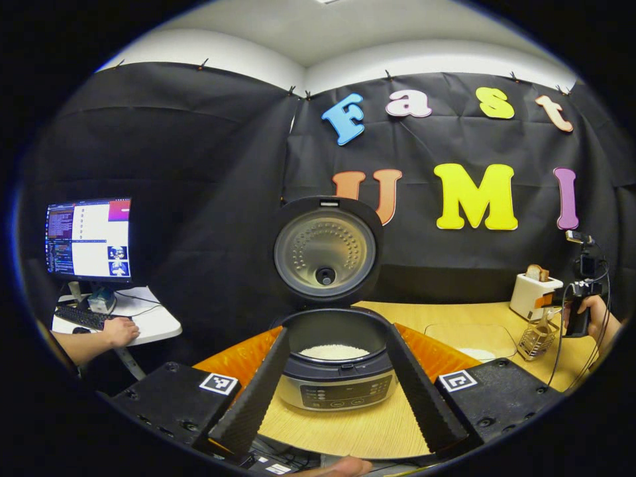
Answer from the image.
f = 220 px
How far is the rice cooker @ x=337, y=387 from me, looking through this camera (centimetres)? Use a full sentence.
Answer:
The z-distance from the camera to the rice cooker @ x=337, y=387 is 18.6cm.
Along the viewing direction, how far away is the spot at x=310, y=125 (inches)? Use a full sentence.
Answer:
The spot at x=310, y=125 sits 40.4in from the camera.
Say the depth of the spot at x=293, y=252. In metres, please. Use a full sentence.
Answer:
In this image, the depth of the spot at x=293, y=252 is roughly 0.397m.
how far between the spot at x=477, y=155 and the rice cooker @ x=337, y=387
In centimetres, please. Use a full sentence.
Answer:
The straight-line distance between the spot at x=477, y=155 and the rice cooker @ x=337, y=387 is 88.6cm.
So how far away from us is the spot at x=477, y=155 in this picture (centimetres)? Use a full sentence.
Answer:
The z-distance from the camera to the spot at x=477, y=155 is 56.3cm.
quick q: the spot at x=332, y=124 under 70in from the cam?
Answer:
Yes.
